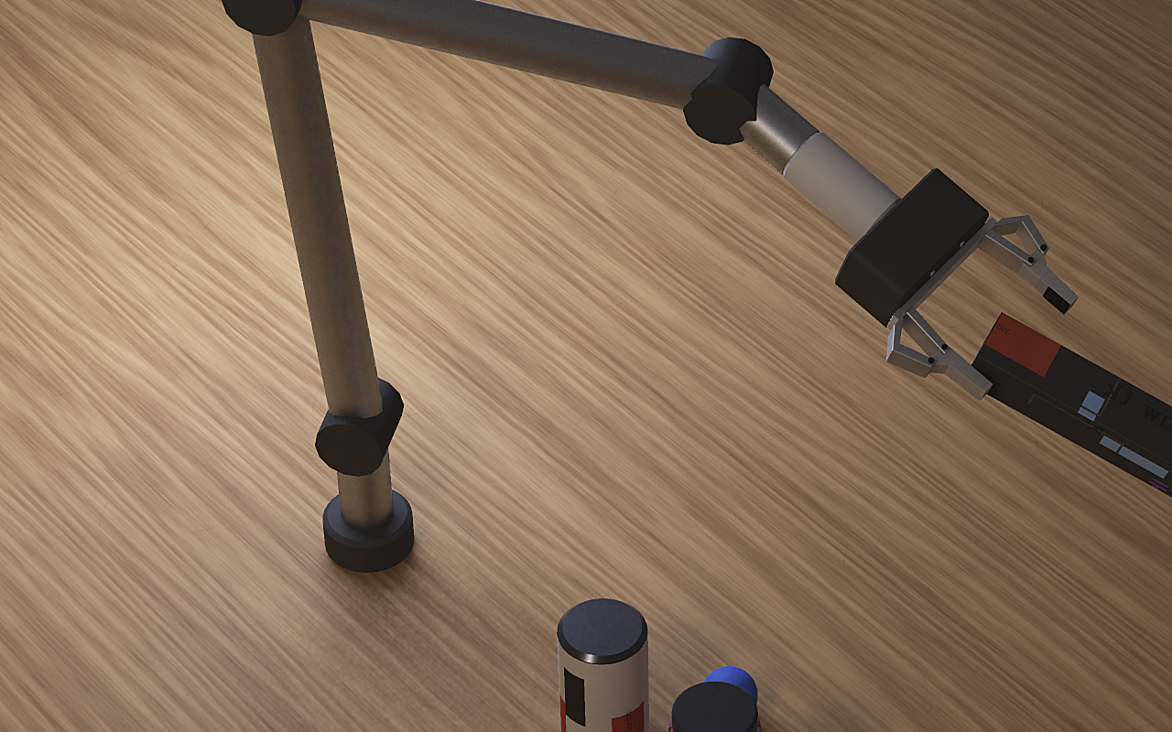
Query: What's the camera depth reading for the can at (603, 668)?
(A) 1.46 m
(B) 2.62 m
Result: (B) 2.62 m
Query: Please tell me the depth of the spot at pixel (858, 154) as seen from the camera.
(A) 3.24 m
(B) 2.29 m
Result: (A) 3.24 m
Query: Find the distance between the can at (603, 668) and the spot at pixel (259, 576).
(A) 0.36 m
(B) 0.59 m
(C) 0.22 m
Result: (A) 0.36 m
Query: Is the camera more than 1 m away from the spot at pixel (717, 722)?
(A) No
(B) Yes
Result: (B) Yes
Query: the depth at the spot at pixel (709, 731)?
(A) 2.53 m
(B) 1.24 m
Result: (A) 2.53 m
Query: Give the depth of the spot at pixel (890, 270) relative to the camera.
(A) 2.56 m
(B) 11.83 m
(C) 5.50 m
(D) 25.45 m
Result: (A) 2.56 m
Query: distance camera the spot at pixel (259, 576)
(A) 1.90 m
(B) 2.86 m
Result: (B) 2.86 m
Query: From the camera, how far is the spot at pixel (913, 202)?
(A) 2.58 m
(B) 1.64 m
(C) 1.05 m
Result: (A) 2.58 m
